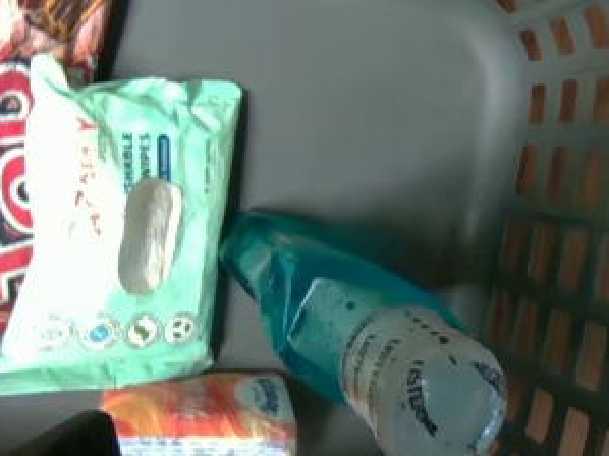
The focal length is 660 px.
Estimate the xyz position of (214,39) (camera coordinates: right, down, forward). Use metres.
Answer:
(-0.037, -0.080, 0.293)

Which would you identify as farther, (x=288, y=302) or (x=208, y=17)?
(x=208, y=17)

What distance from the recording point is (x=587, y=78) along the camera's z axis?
265 mm

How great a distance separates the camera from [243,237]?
280mm

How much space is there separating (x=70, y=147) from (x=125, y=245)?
0.135 feet

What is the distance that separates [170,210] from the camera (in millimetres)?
279

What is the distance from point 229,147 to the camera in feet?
0.954

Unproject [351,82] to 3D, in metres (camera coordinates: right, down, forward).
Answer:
(0.022, -0.067, 0.306)

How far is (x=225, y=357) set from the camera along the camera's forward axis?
0.310 m

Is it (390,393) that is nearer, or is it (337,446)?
(390,393)

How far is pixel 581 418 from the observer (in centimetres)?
25.1

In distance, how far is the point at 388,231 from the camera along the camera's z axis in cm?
31.6

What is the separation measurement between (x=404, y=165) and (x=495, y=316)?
8.7 cm

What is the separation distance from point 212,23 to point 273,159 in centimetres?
6.3

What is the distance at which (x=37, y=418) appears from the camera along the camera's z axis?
0.292 m

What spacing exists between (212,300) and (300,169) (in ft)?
0.226

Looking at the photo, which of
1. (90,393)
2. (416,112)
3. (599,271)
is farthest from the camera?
(416,112)

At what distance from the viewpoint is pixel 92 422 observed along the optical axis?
4.12 inches

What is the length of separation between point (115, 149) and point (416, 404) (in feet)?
0.578

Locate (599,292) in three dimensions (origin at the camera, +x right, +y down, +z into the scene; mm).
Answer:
(118, 26, 249)

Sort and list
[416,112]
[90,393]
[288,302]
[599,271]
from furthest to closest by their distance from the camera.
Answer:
[416,112], [90,393], [599,271], [288,302]

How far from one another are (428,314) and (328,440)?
173mm

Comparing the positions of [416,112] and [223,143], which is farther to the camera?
[416,112]
